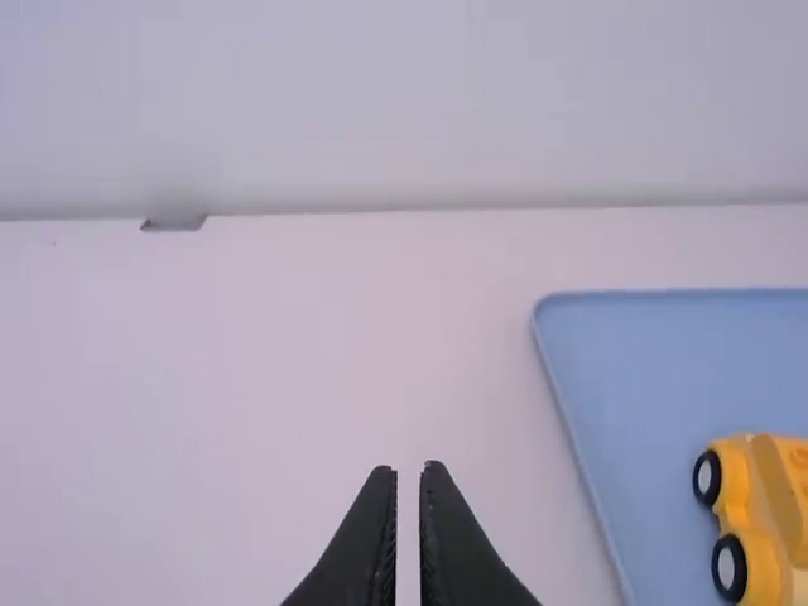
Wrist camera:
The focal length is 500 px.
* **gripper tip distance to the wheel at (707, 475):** 0.236 meters.
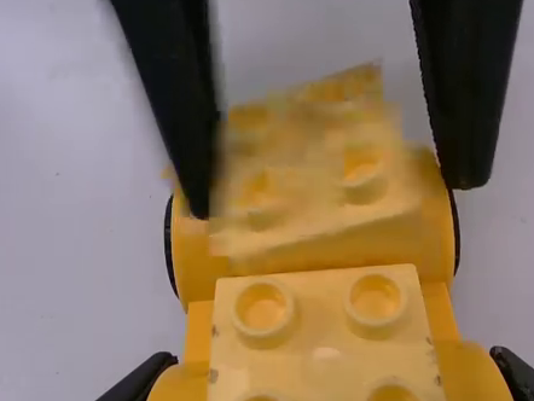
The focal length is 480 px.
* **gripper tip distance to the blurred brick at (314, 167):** 0.043 meters.
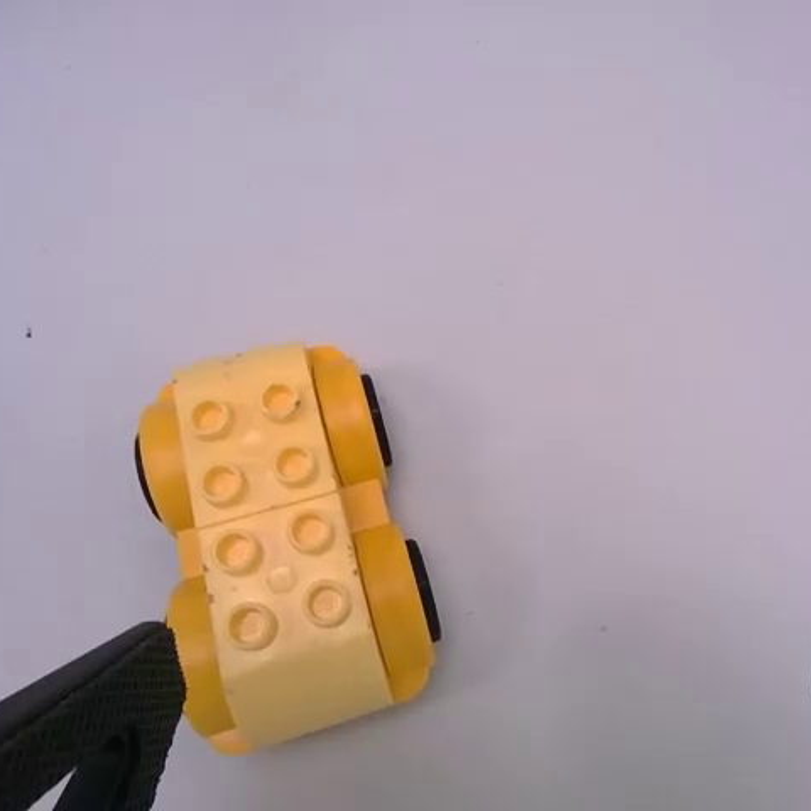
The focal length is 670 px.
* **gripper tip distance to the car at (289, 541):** 0.066 meters.
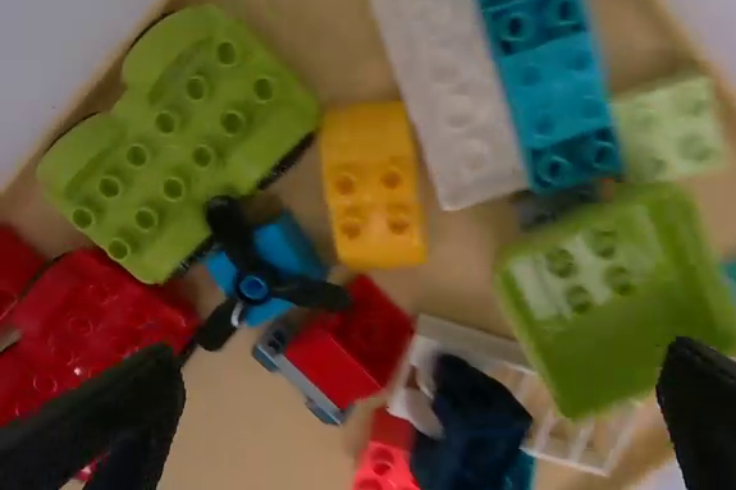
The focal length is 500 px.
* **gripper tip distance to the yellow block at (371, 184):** 0.090 meters.
